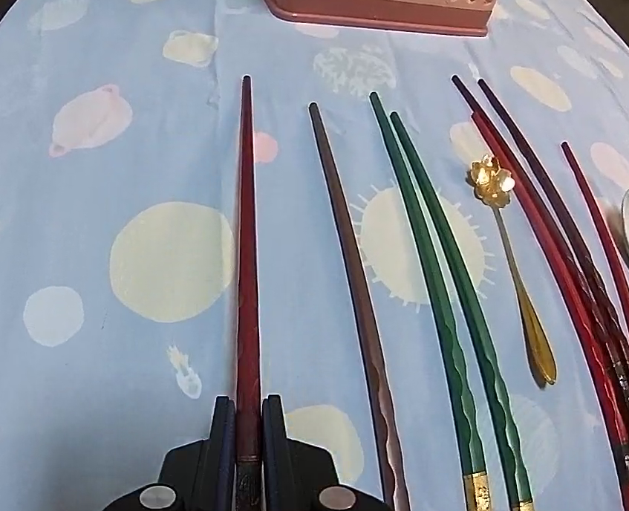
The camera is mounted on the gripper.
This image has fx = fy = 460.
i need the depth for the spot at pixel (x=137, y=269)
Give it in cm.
Around 16.7 centimeters.

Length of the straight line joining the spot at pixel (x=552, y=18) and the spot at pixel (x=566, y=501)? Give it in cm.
roughly 48.1 centimeters

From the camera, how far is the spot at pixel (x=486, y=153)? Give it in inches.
It's roughly 9.7 inches from the lens.

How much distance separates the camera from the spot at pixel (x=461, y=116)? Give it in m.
It's about 0.259 meters away.

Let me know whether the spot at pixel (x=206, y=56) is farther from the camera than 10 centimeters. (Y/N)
Y.

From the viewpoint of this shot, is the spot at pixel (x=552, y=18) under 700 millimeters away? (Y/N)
Y.

